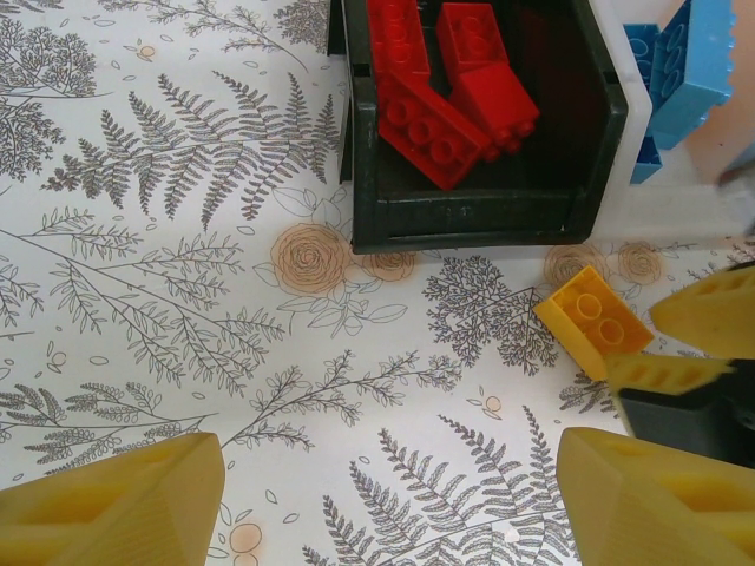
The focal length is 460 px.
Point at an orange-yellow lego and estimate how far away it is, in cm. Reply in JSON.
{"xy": [585, 315], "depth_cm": 22.4}
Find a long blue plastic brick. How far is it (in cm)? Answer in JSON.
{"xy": [693, 65], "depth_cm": 20.7}
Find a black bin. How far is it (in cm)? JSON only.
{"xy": [538, 195], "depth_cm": 21.7}
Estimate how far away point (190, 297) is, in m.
0.220
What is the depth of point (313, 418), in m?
0.210
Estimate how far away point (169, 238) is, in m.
0.229
